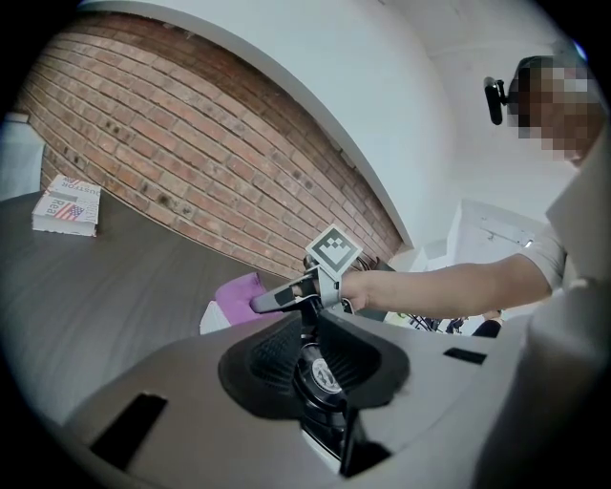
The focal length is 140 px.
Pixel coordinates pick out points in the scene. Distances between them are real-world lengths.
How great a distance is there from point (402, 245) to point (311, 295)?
4.400 feet

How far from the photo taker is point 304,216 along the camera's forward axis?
26.34 inches

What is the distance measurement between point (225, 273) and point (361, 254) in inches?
33.22

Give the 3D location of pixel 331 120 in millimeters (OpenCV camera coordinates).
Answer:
(90, -462, 451)

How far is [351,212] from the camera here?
2.634 ft

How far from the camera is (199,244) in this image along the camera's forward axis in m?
0.485

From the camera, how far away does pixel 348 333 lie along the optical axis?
0.247ft

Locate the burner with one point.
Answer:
(319, 377)

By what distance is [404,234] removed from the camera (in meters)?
1.013

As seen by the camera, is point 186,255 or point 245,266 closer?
point 186,255

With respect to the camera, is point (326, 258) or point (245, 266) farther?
point (245, 266)

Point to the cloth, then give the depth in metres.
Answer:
[239,291], 0.220 metres

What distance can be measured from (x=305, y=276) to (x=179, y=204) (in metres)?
0.536

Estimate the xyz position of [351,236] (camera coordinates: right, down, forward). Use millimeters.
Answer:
(271, -35, 870)

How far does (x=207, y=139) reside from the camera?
38.4 cm

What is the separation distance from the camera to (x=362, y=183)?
0.767 m

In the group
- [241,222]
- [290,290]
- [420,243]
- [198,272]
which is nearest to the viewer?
[290,290]

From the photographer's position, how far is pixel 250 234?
1.899 ft

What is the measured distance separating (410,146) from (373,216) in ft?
1.631
